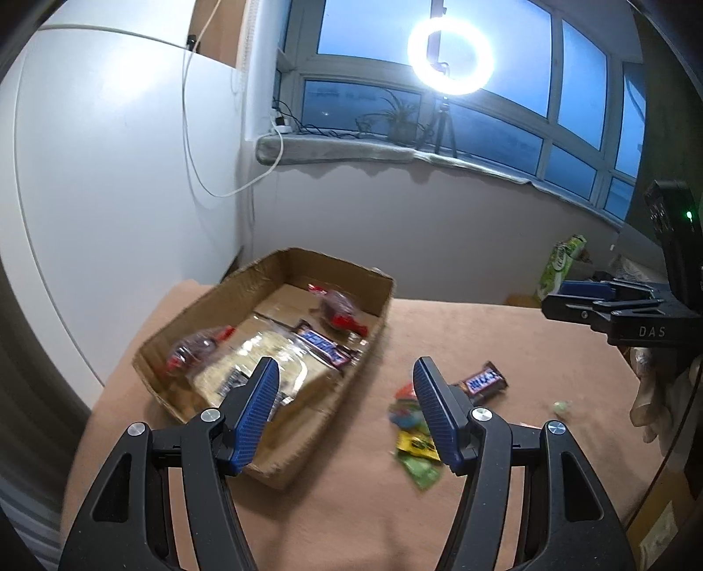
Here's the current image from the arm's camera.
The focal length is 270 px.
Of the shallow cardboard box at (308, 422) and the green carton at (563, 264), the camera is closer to the shallow cardboard box.
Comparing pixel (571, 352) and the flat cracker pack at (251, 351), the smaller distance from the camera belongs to the flat cracker pack at (251, 351).
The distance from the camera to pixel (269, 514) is 14.9cm.
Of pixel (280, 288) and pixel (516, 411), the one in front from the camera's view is pixel (516, 411).
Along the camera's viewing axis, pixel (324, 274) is 36.5cm out.
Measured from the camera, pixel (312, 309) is 35.0cm away.
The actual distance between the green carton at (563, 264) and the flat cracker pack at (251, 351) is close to 105.0cm.
